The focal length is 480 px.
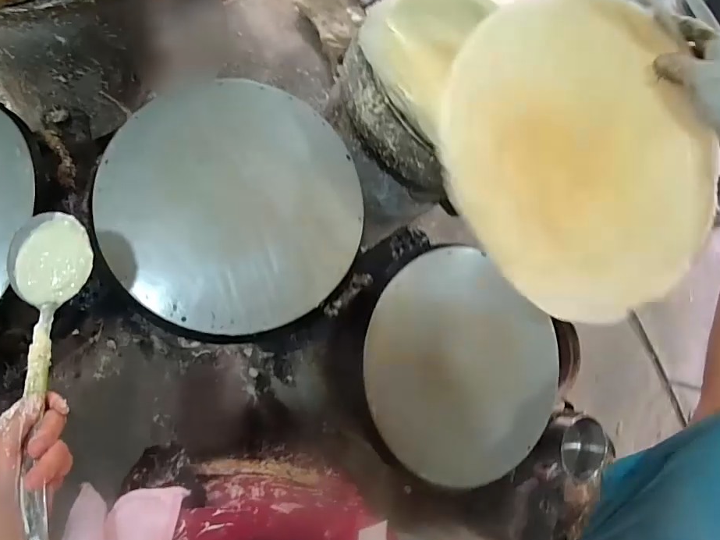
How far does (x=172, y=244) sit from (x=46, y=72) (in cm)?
45.3

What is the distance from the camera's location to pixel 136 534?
27.6 cm

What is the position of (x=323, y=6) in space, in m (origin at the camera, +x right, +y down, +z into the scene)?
(-0.120, -0.923, 1.488)

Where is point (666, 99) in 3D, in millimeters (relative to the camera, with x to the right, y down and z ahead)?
(280, -171, 360)

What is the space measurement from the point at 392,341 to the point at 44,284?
1.504ft

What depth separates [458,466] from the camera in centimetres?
70.1

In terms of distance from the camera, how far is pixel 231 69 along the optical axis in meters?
1.49

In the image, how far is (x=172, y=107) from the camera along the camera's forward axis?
647mm

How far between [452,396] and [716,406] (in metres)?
0.46

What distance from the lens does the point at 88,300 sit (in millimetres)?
750

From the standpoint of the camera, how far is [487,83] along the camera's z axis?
0.55 m

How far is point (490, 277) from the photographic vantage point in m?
0.78

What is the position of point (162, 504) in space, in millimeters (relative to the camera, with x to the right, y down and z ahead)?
(-158, 180, 322)

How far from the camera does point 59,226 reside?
1.350ft

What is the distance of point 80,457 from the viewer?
109.4cm
